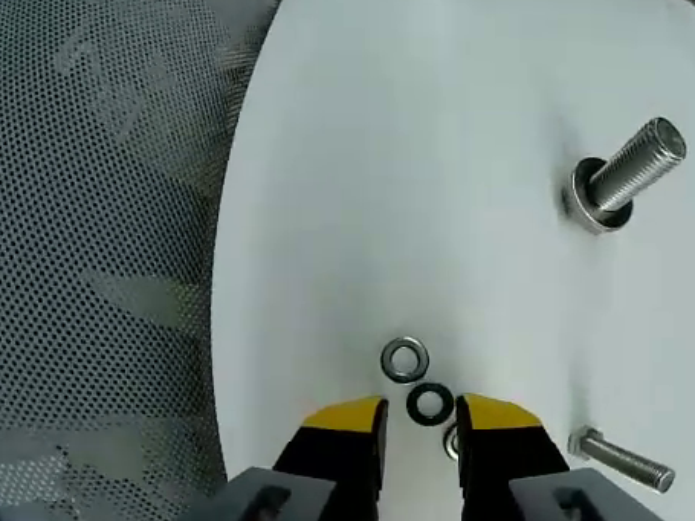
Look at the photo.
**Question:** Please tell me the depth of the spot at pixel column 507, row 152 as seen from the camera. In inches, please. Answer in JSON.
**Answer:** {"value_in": 5.6}

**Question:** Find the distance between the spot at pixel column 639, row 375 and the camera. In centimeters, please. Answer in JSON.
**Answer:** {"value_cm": 10.4}

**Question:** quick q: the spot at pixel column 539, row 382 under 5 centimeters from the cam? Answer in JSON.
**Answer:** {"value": false}

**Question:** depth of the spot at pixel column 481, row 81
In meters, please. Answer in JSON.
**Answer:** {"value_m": 0.156}

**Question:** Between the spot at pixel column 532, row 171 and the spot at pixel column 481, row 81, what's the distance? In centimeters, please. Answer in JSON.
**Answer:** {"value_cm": 6.5}

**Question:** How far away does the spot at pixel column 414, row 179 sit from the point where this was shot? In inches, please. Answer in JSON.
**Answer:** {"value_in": 5.8}

